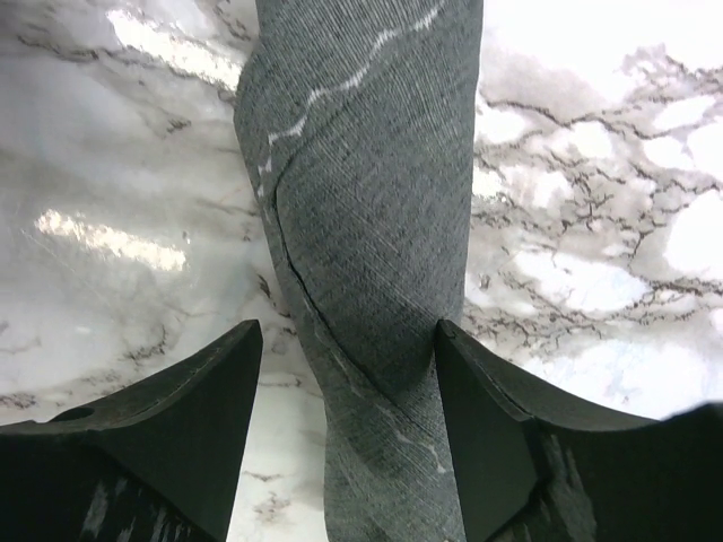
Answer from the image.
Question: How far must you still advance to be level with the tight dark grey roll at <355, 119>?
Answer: 1.2 inches

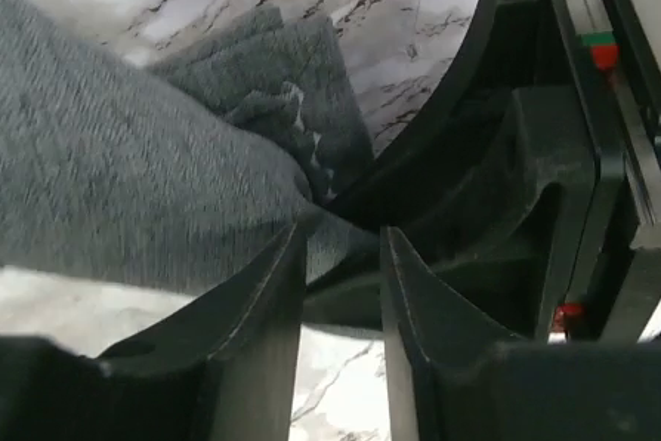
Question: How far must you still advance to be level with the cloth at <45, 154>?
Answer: 0.3 inches

